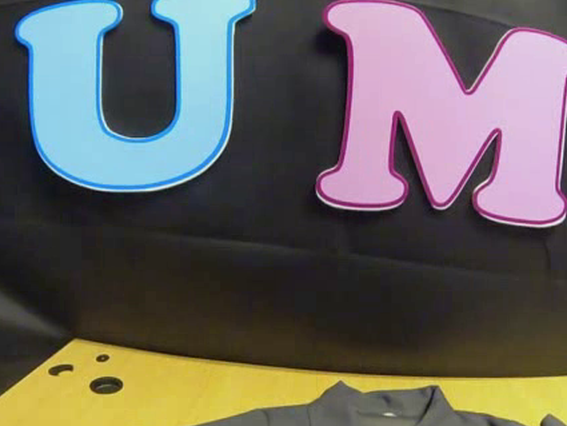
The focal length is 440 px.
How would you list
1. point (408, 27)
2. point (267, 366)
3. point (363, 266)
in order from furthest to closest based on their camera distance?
point (267, 366) > point (363, 266) > point (408, 27)

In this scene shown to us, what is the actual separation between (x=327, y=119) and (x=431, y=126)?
13.0 cm

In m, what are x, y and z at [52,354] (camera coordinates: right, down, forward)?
(-0.443, 0.301, 0.692)

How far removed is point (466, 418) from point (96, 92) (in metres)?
0.73

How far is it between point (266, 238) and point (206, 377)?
0.27m

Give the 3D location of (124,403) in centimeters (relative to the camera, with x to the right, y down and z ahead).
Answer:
(-21.9, 30.1, 51.2)

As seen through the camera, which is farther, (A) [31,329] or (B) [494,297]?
(A) [31,329]

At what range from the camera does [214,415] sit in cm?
50.8

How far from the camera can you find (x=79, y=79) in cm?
51.6

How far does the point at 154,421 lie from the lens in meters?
0.48

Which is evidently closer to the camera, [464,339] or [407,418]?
[407,418]

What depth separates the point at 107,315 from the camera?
651mm

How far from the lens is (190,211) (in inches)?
22.33

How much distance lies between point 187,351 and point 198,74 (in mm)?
490

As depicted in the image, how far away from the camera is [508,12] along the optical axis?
451 millimetres

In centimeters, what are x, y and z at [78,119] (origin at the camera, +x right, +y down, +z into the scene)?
(-27.7, -15.6, 53.1)

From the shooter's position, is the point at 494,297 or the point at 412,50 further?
the point at 494,297

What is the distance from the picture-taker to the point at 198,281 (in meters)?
0.61

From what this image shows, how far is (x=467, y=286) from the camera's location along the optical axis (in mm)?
575

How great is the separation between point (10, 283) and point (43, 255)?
0.12m

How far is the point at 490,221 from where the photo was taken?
0.54 metres

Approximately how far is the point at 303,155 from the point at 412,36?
0.23m

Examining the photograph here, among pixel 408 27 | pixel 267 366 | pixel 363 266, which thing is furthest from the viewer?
pixel 267 366
